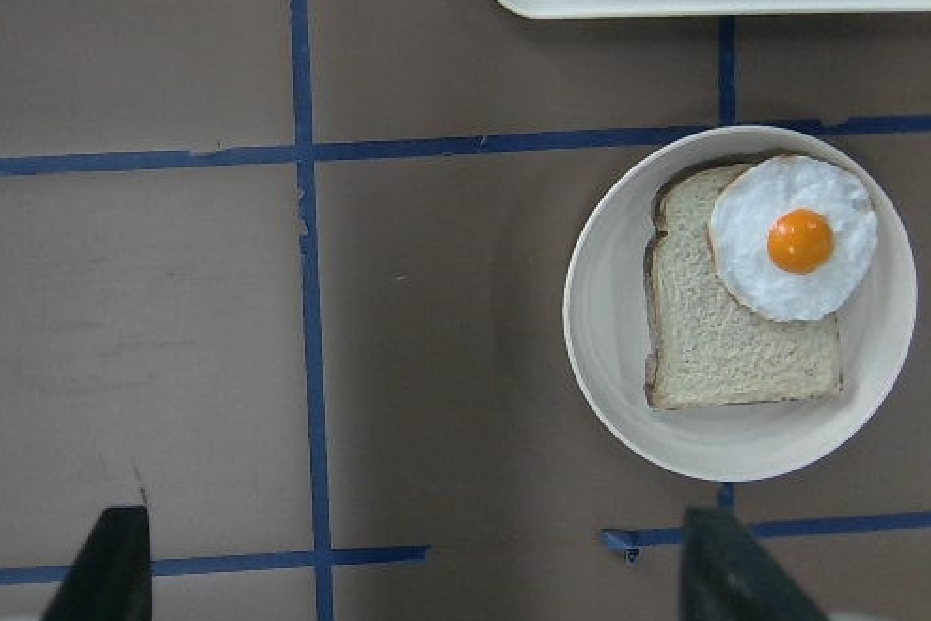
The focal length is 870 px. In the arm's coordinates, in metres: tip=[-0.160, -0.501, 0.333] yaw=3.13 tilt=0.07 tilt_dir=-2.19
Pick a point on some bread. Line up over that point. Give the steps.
Bread: at (719, 354)
Going straight down, the gripper lands at: (345, 283)
Offset right in the picture ≈ 0.208 m
Offset up in the picture ≈ -0.044 m
Picture right, in the arm's axes = (cos(yaw), sin(yaw)) = (cos(3.13), sin(3.13)) = (-1.000, 0.012)
Picture up, in the arm's axes = (-sin(yaw), cos(yaw)) = (-0.012, -1.000)
Move = offset right × picture right + offset up × picture up = 0.208 × (-1.000, 0.012) + (-0.044) × (-0.012, -1.000) = (-0.207, 0.046) m
New position = tip + move = (-0.160, -0.501) + (-0.207, 0.046) = (-0.367, -0.455) m
Distance to move = √((-0.207)² + 0.046²) = 0.212 m
Lined up before moving (within 0.02 m)? 0.212 ≥ 0.02, so no
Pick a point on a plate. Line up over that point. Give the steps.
Plate: at (740, 443)
Going straight down, the gripper lands at: (345, 283)
Offset right in the picture ≈ 0.224 m
Offset up in the picture ≈ -0.097 m
Picture right, in the arm's axes = (cos(yaw), sin(yaw)) = (cos(3.13), sin(3.13)) = (-1.000, 0.012)
Picture up, in the arm's axes = (-sin(yaw), cos(yaw)) = (-0.012, -1.000)
Move = offset right × picture right + offset up × picture up = 0.224 × (-1.000, 0.012) + (-0.097) × (-0.012, -1.000) = (-0.223, 0.100) m
New position = tip + move = (-0.160, -0.501) + (-0.223, 0.100) = (-0.383, -0.401) m
Distance to move = √((-0.223)² + 0.100²) = 0.244 m
Lined up before moving (within 0.02 m)? 0.244 ≥ 0.02, so no
